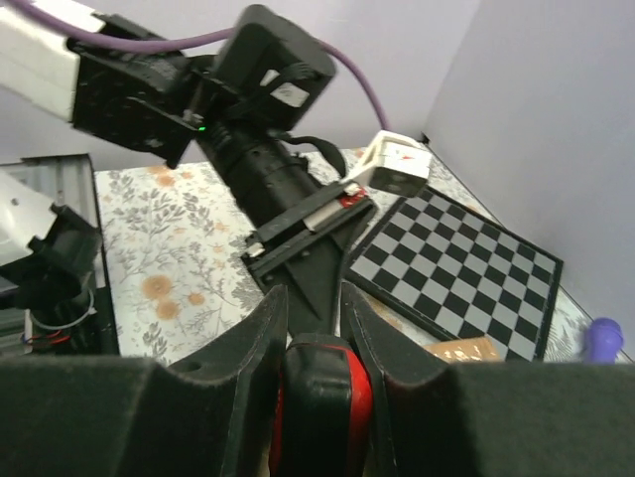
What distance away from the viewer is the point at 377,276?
59.3cm

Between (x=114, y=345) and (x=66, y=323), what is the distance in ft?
0.187

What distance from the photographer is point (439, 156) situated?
94.6cm

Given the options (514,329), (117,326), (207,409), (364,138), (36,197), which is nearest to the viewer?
(207,409)

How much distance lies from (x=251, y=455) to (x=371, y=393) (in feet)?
0.086

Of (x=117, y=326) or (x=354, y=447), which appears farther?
(x=117, y=326)

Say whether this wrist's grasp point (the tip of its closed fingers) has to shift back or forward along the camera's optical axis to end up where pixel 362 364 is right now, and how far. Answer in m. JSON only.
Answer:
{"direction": "back", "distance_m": 0.067}

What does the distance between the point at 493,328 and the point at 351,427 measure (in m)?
0.569

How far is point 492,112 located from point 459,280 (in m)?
0.389

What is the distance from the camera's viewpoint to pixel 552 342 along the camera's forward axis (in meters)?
0.606

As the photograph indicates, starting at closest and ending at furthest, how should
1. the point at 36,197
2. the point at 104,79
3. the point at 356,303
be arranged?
the point at 356,303 → the point at 104,79 → the point at 36,197

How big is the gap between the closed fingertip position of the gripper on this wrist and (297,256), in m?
0.121

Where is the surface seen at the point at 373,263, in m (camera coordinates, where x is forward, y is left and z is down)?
(0.609, -0.087, 0.033)

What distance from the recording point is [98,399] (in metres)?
0.032

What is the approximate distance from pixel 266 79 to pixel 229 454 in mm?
238

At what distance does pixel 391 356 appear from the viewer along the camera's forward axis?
0.265 ft

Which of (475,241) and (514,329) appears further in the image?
(475,241)

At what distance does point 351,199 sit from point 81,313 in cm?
36.6

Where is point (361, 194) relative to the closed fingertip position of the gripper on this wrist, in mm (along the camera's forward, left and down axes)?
(124, -32, -53)

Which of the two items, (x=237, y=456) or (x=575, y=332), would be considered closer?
(x=237, y=456)

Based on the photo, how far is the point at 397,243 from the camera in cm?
65.2

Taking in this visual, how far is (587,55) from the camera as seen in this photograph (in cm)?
62.2

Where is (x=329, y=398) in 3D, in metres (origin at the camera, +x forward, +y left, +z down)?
(0.071, -0.002, 0.028)

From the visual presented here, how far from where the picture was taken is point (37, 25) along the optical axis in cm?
22.0

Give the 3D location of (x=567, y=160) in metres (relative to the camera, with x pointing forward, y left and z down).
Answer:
(0.678, -0.438, -0.144)

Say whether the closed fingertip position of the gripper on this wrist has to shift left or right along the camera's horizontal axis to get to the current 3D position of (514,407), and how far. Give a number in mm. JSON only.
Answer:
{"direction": "right", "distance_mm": 17}

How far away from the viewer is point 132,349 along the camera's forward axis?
46.1 centimetres
